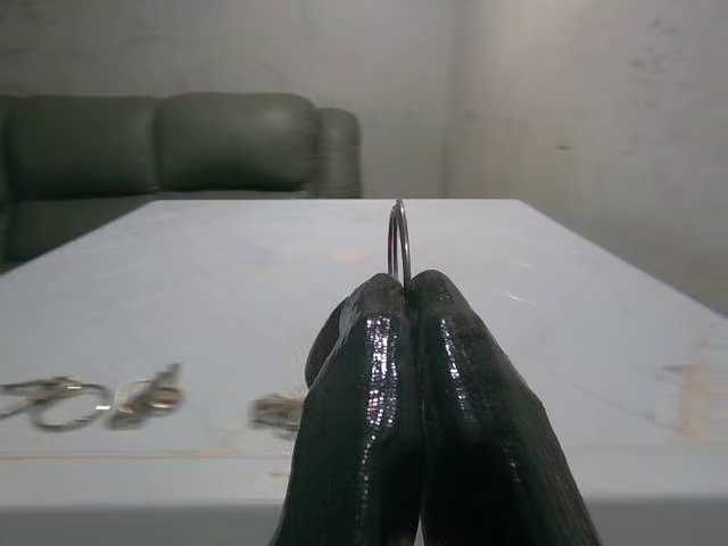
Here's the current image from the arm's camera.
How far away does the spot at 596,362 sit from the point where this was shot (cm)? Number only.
36.2
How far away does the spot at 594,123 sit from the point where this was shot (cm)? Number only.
85.4
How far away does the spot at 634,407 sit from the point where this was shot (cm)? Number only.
30.9
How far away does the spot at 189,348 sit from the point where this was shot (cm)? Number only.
36.8
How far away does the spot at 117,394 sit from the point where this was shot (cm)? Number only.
30.8
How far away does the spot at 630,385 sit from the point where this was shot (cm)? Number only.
33.4
